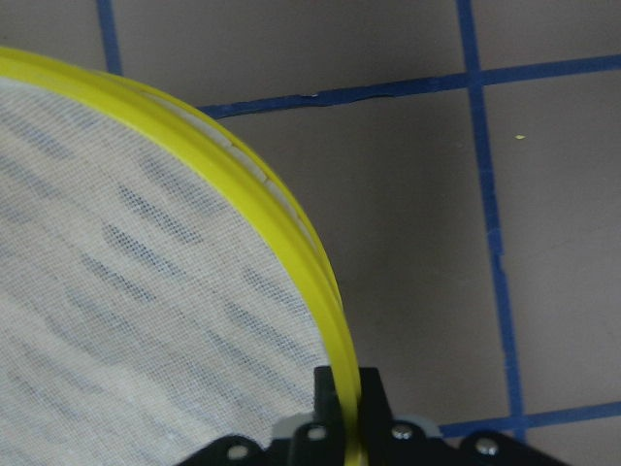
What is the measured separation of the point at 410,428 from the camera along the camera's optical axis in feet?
0.376

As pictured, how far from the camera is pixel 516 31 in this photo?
0.296m

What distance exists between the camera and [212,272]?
157 mm

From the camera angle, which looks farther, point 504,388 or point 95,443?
point 504,388

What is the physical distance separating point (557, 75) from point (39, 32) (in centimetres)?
34.4

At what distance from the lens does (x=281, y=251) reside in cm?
12.2

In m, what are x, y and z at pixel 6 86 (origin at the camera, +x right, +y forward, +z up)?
(-0.093, 0.136, 0.044)

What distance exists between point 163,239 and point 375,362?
0.201 meters

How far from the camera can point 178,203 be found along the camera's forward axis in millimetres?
151

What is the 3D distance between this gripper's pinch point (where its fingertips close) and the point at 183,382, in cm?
6.0

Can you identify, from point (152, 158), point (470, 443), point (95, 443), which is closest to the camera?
point (470, 443)

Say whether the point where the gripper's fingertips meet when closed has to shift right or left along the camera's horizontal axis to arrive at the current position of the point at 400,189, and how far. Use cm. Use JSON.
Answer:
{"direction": "right", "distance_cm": 4.7}

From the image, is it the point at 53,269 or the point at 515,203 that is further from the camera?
the point at 515,203

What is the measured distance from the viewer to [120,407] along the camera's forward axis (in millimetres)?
171

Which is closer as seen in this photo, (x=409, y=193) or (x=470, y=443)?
(x=470, y=443)

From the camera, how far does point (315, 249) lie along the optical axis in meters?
0.135

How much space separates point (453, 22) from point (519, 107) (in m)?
0.071

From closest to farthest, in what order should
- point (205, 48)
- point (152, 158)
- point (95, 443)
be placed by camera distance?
point (152, 158) < point (95, 443) < point (205, 48)

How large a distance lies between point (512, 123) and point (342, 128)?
0.373ft

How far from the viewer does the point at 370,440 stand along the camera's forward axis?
0.115 metres

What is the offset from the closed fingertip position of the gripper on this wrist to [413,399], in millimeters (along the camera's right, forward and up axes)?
(58, 151, -57)

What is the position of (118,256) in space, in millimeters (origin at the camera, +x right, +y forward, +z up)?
(-67, 157, -8)

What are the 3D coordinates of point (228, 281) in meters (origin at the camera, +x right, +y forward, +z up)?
(-0.029, 0.157, -0.017)

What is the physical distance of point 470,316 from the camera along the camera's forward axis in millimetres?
308

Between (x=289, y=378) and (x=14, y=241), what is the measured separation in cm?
10.7

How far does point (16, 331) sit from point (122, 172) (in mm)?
75

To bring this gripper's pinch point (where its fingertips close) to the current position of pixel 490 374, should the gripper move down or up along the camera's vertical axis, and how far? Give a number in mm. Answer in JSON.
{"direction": "down", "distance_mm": 39}
